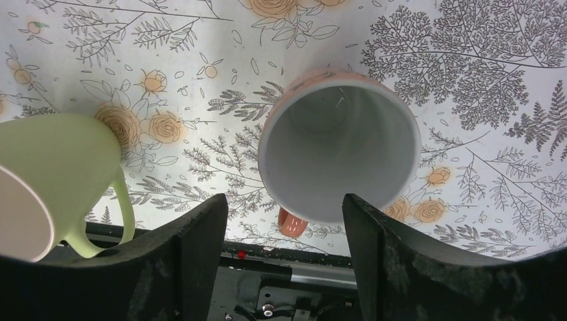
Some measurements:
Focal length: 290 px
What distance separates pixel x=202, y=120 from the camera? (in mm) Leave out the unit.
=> 244
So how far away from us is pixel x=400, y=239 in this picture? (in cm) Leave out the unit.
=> 8.5
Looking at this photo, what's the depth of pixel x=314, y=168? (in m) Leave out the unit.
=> 0.183
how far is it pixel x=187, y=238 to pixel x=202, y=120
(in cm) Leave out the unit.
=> 16.8
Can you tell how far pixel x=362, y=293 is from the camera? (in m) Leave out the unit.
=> 0.115
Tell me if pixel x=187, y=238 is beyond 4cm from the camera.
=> Yes.
